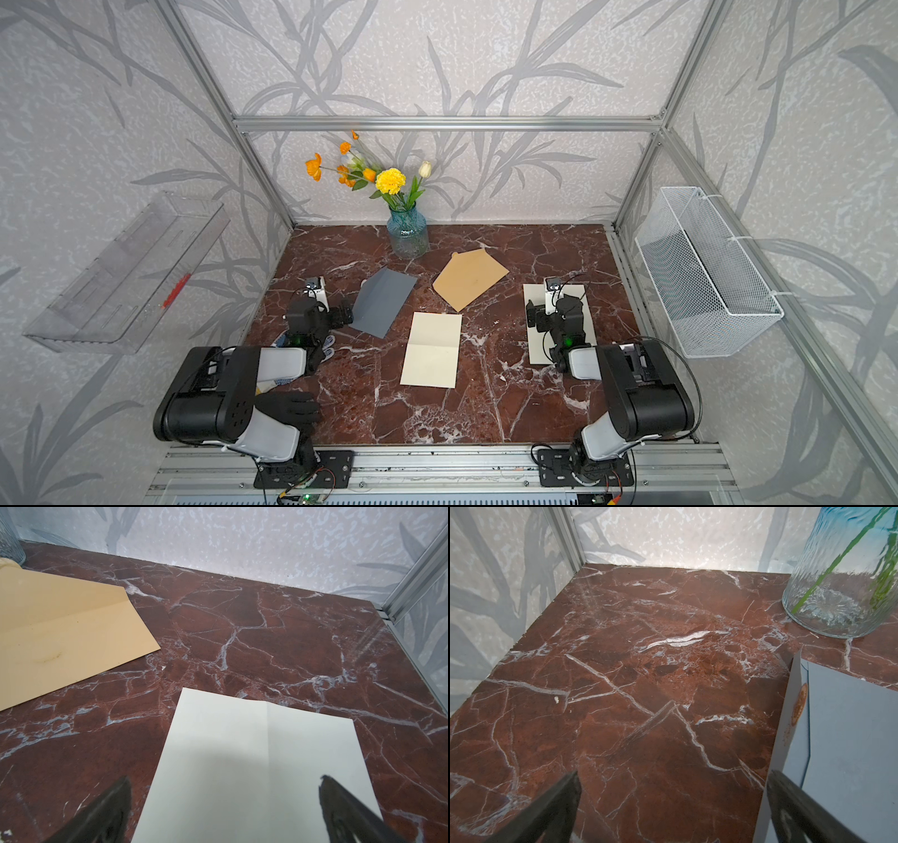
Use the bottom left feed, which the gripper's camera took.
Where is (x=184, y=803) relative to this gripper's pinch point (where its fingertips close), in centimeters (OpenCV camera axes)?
(-3.1, 4.0, 4.8)

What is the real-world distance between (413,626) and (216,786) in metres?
0.46

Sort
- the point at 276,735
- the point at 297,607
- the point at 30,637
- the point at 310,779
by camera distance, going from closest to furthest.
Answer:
the point at 310,779 < the point at 276,735 < the point at 30,637 < the point at 297,607

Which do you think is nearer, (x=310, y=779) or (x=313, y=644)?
(x=310, y=779)

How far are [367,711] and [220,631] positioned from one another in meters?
0.20

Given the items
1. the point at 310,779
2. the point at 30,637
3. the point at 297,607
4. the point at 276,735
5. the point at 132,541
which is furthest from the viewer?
the point at 132,541

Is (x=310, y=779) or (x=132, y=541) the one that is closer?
(x=310, y=779)

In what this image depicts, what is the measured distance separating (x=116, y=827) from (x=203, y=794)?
77mm

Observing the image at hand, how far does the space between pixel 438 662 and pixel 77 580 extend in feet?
1.83

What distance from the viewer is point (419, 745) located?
0.647ft

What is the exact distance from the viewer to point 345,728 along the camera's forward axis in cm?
19.9

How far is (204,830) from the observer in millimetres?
135

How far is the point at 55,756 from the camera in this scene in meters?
0.15

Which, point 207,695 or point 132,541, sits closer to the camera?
point 207,695

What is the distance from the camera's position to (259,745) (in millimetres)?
177

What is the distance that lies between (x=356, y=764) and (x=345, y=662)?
13.4cm

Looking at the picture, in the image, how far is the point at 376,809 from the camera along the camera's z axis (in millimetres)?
157

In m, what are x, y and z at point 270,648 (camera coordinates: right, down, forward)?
(0.064, -0.034, 0.261)

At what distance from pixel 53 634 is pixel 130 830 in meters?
0.23

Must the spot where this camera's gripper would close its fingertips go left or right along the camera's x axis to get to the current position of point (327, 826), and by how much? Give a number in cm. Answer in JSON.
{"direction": "right", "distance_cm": 4.7}

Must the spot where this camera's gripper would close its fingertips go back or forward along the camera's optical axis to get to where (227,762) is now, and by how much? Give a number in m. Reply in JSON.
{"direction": "forward", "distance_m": 0.070}

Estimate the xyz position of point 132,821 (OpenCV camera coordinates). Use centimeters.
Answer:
(-6.5, 9.8, 13.4)

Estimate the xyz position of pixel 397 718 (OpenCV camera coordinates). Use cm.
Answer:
(19.9, 4.6, 21.6)

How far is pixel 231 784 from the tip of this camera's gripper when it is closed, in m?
0.07

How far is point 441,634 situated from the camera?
0.32m

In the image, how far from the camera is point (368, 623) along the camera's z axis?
0.33 meters

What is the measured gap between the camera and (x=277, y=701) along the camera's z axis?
0.21 m
